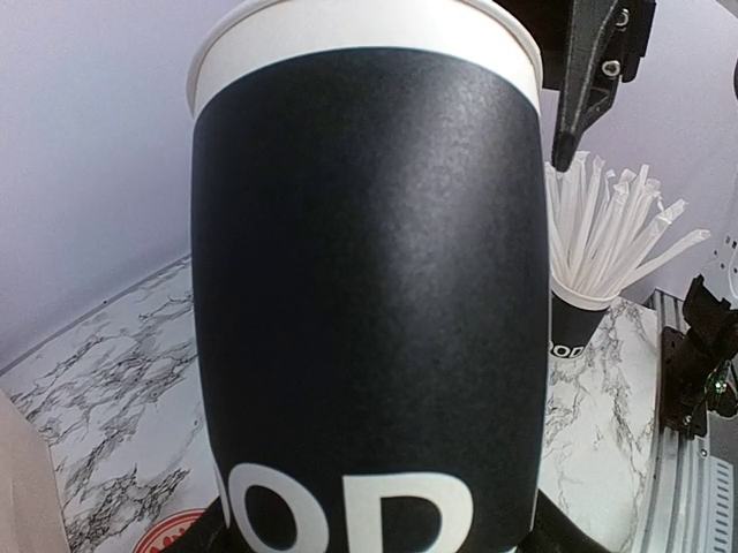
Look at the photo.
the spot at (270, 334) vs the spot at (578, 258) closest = spot at (270, 334)
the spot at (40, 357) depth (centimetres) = 39.0
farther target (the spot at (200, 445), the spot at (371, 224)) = spot at (200, 445)
